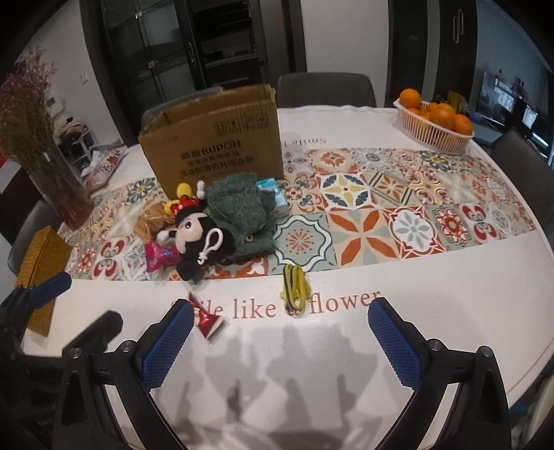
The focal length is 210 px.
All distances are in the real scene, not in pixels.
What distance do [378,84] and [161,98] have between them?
5.495 ft

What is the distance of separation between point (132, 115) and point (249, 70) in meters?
2.064

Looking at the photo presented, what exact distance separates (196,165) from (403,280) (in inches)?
14.51

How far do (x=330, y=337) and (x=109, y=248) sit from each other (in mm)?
439

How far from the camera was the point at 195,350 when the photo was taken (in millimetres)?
222

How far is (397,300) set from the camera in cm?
23.3

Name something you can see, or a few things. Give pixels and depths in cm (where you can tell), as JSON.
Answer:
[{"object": "open cardboard box", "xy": [215, 138], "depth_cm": 29.9}, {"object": "green knitted cloth", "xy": [242, 215], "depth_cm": 26.7}, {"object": "light blue packet", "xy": [273, 186]}, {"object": "Minnie Mouse plush", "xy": [197, 239], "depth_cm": 25.3}, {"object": "red candy", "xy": [208, 320], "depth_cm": 22.7}]

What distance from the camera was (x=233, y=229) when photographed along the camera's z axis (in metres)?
0.282

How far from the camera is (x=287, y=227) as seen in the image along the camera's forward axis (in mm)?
319

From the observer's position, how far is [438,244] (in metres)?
0.270

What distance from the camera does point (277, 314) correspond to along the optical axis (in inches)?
9.59

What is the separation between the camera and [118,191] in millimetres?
464

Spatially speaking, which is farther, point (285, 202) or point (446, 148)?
point (446, 148)

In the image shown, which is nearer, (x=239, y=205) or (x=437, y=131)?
(x=239, y=205)

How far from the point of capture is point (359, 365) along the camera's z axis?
0.196 metres

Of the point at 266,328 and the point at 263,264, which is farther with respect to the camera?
the point at 263,264

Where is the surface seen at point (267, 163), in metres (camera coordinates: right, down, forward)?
(-0.021, -0.129, 0.350)

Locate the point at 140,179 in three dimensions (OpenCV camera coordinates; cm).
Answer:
(-38.0, -16.0, 47.5)
